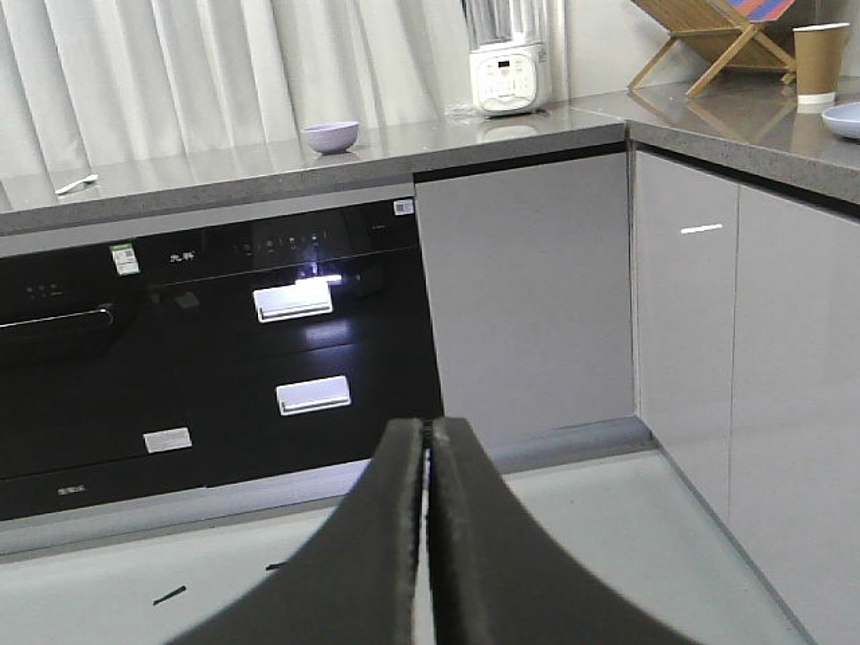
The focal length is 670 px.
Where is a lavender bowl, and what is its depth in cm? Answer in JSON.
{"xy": [332, 137], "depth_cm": 148.0}
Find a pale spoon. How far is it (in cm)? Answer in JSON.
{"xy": [75, 183], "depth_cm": 157.4}
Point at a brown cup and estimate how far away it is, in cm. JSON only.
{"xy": [819, 62], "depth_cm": 117.5}
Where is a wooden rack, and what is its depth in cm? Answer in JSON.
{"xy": [706, 40], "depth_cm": 172.8}
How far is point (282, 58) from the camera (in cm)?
188.8
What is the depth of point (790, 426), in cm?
98.1
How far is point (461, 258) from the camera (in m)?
1.467
